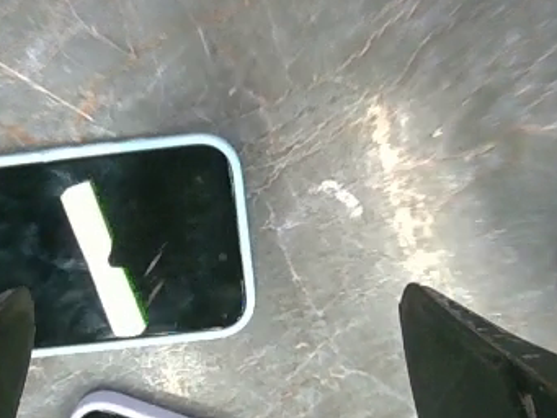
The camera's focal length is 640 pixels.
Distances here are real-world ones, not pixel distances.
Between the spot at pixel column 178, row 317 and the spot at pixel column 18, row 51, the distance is 11.2 centimeters.
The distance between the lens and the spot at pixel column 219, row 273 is 23.2 centimeters.
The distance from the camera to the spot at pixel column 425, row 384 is 13.3 centimeters.
